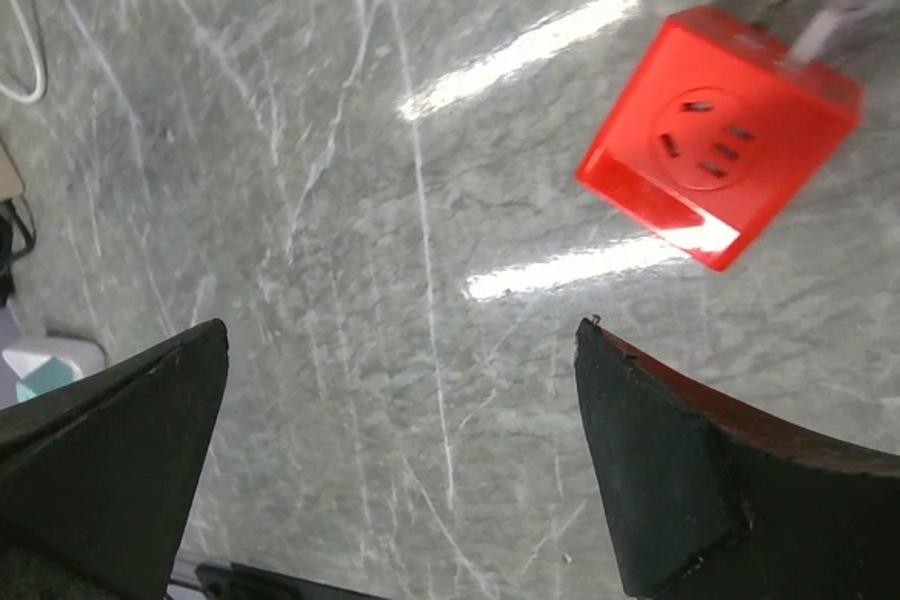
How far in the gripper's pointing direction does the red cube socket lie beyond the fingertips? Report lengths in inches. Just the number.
2.3
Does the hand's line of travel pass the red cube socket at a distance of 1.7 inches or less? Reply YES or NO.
NO
